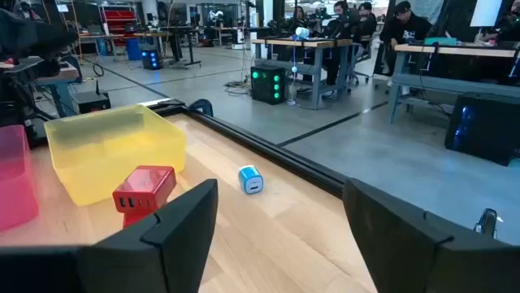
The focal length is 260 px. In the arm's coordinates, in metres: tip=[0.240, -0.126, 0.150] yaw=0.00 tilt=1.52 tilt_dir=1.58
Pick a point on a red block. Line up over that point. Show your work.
Red block: at (145, 189)
Going straight down, the gripper lands: below the picture
Gap right in the picture: about -0.130 m
Gap up in the picture: about 0.134 m
Picture right, in the arm's axes = (cos(yaw), sin(yaw)) = (cos(0.00), sin(0.00)) = (1.000, 0.000)
Picture up, in the arm's axes = (-sin(yaw), cos(yaw)) = (0.000, 1.000)
Move = gap right * picture right + gap up * picture up = -0.130 * (1.000, 0.000) + 0.134 * (0.000, 1.000) = (-0.130, 0.134) m
New position = tip + move = (0.240, -0.126) + (-0.130, 0.134) = (0.110, 0.008) m
Distance to move = sqrt((-0.130)^2 + 0.134^2) = 0.187 m
Already lined up (within 0.02 m)? 0.187 >= 0.02, so no
